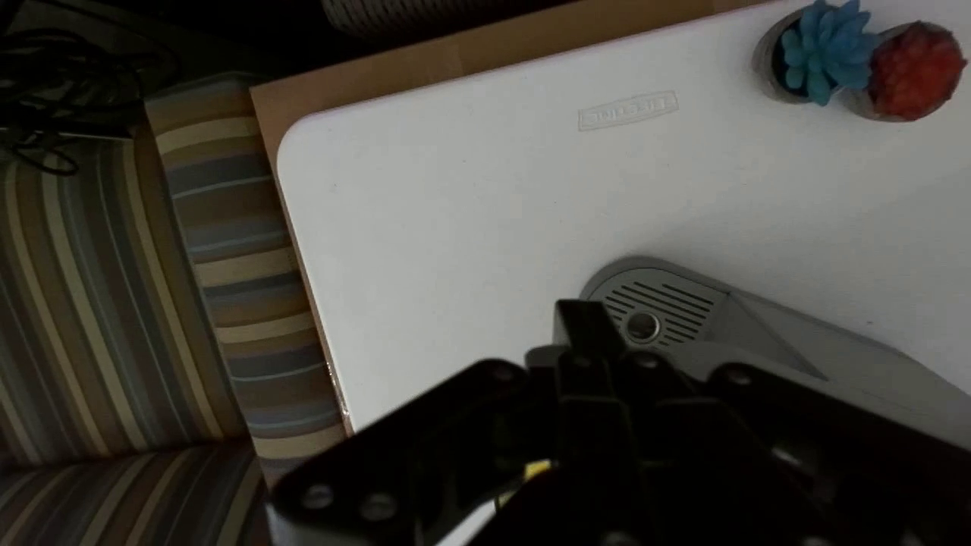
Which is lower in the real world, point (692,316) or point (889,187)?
point (889,187)
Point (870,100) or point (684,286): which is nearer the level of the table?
point (684,286)
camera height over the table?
472 millimetres
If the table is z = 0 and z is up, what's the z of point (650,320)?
23 millimetres
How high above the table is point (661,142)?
0 millimetres
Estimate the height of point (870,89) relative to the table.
58 millimetres
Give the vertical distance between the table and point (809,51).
64 millimetres
